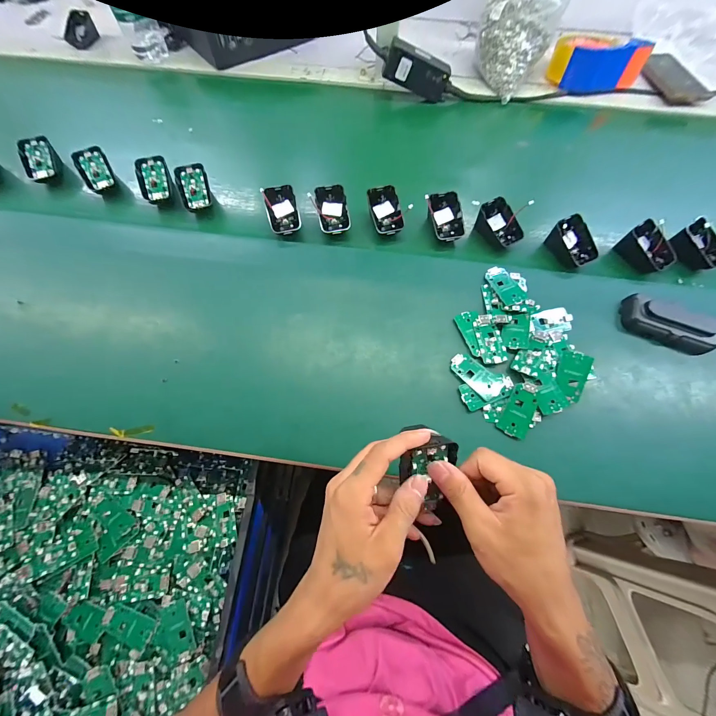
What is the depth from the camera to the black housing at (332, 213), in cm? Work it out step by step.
Opposite edges: (327, 186), (336, 235)
Real span across the view ≈ 7.1 cm
Span in the image = √((336 - 327)² + (235 - 186)²) = 50 px
Focal length ≈ 310 px
Distance = focal length · real span / span in the image = 310 · 7.1 / 50 = 44.0 cm
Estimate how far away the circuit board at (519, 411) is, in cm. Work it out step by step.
Opposite edges: (533, 384), (508, 436)
Real span across the view ≈ 6.6 cm
Span in the image = √((533 - 508)² + (436 - 384)²) = 58 px
Distance = focal length · real span / span in the image = 310 · 6.6 / 58 = 35.3 cm
